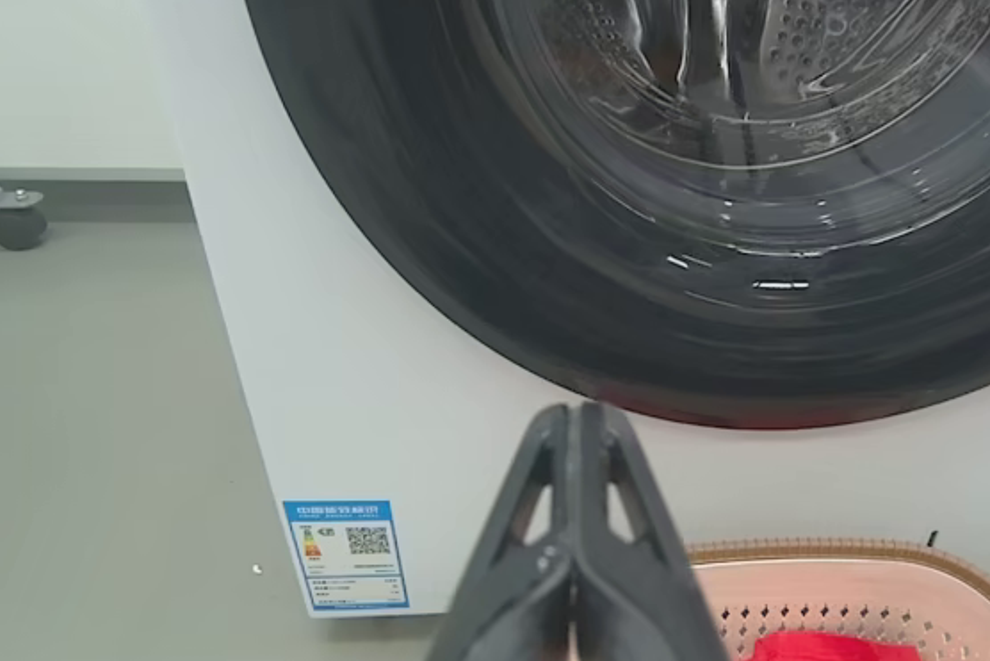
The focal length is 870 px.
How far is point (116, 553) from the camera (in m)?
0.691
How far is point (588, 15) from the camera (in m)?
0.421
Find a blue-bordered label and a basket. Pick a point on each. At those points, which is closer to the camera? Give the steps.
Blue-bordered label: at (344, 530), depth ≈ 56.4 cm
Basket: at (891, 592), depth ≈ 50.6 cm
Compare the depths: 50.6 < 56.4
Closer to the camera: basket
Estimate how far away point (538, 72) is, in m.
0.418
